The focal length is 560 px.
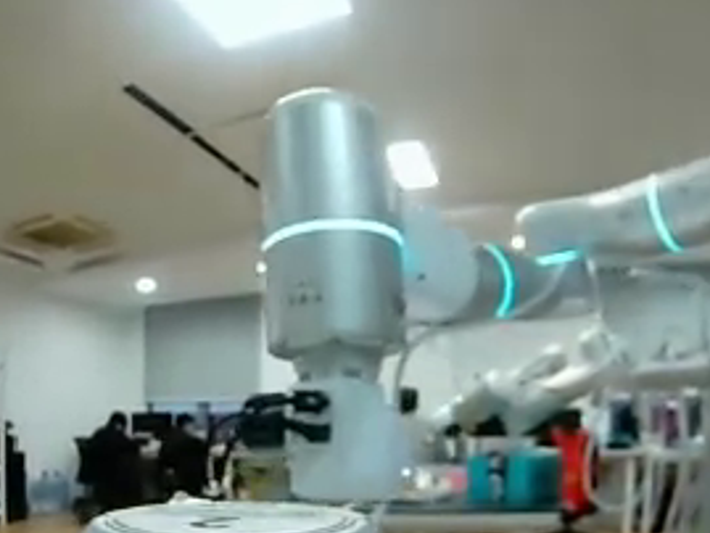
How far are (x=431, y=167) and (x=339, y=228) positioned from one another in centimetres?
338.9

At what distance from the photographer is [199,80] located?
2.589 m

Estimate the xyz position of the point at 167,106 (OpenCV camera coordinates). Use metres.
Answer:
(-0.944, -0.875, 2.767)

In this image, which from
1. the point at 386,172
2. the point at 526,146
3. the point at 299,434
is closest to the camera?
the point at 299,434

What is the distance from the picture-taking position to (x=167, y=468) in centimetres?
499.6

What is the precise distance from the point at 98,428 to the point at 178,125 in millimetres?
3856

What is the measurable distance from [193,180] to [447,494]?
8.880ft

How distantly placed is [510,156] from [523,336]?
6.169 ft

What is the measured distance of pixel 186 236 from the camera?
4641mm

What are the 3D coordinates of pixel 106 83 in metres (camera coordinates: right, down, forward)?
(-1.167, -0.960, 2.485)

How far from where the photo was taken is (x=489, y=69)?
262.2 cm

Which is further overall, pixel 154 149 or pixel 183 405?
pixel 183 405

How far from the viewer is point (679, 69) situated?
2406 mm

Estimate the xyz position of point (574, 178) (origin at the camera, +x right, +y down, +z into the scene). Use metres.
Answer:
(1.546, -0.661, 3.705)

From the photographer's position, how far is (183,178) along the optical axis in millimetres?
3596

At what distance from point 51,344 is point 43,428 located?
887 mm

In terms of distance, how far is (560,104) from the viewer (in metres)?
2.868

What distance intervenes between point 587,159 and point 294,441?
3592 mm

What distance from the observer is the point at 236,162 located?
3449 mm

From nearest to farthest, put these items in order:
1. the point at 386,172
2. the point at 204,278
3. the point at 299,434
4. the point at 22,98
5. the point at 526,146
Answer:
the point at 299,434 → the point at 386,172 → the point at 22,98 → the point at 526,146 → the point at 204,278

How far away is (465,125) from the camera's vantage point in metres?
3.152

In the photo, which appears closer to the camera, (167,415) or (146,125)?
(146,125)

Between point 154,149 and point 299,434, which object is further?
point 154,149
